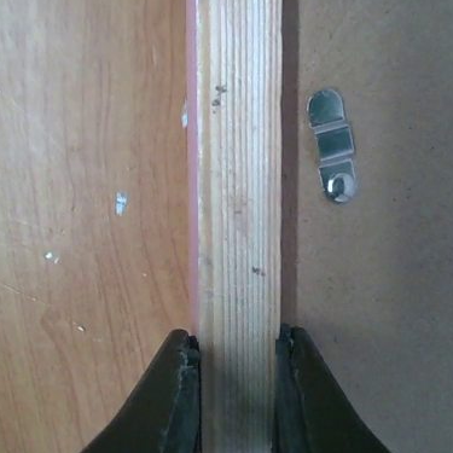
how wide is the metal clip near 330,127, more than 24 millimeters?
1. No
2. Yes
1
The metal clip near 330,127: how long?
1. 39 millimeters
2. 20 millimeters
1
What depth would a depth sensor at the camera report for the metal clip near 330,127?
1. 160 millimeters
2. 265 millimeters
1
